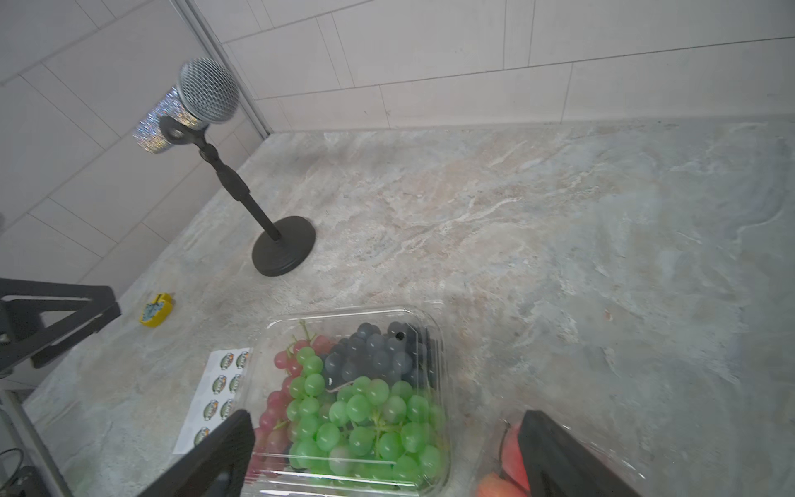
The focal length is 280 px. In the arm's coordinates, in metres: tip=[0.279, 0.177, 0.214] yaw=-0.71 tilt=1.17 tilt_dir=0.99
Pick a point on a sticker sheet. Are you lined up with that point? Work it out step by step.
Sticker sheet: at (211, 404)
Spot straight below the gripper: (444, 468)
Offset right in the picture ≈ -0.298 m
Offset up in the picture ≈ 0.076 m
Picture right, in the arm's axes = (cos(yaw), sin(yaw)) = (cos(-0.71), sin(-0.71)) = (0.758, -0.652)
Picture up, in the arm's axes = (-sin(yaw), cos(yaw)) = (0.652, 0.758)
Move = offset right × picture right + offset up × picture up = -0.298 × (0.758, -0.652) + 0.076 × (0.652, 0.758) = (-0.176, 0.252) m
Goal = tip + move = (0.279, 0.177) + (-0.176, 0.252) = (0.103, 0.429) m
Distance to move = √((-0.176)² + 0.252²) = 0.307 m
Lined up (within 0.02 m)? 0.307 ≥ 0.02, so no
